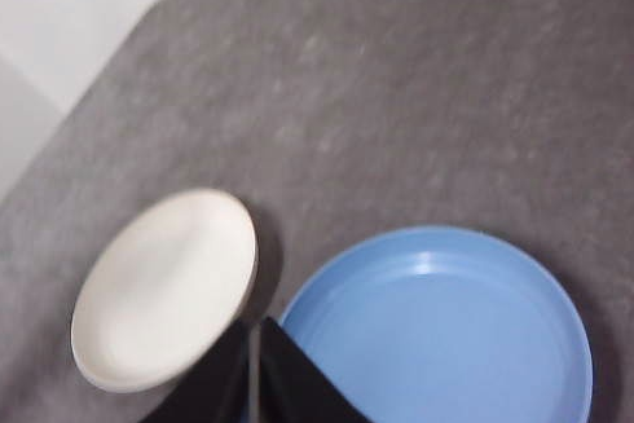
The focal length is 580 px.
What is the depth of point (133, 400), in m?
0.486
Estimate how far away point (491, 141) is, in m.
0.451
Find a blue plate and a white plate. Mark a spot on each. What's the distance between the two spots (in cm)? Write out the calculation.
Blue plate: pixel (440, 329), depth ≈ 37.7 cm
White plate: pixel (167, 286), depth ≈ 54.2 cm
Difference in the image plane ≈ 20.0 cm
Depth difference = 54.2 - 37.7 = 16.5 cm
Distance = √(difference in the image plane² + depth difference²) = √(20.0² + 16.5²) = 25.9 cm
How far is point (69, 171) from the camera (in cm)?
79.4
